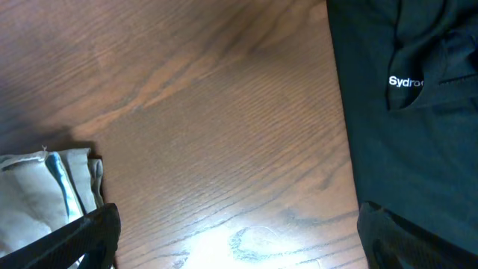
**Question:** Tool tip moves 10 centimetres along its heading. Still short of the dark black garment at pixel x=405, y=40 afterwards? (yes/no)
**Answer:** Yes

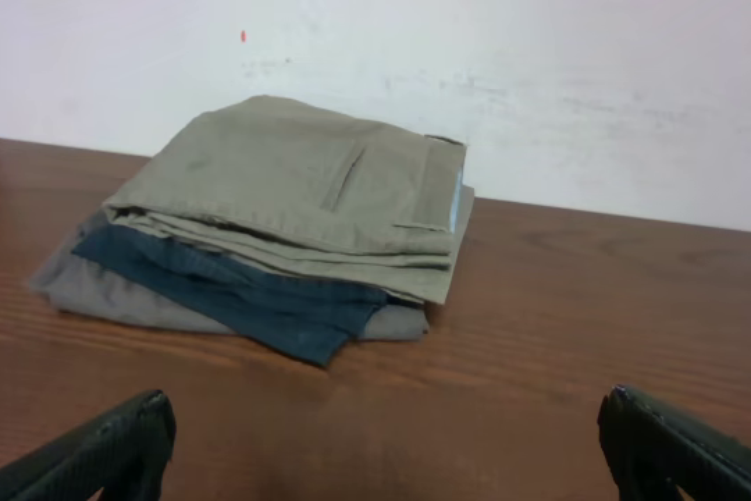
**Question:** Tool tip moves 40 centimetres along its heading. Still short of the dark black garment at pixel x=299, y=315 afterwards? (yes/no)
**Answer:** No

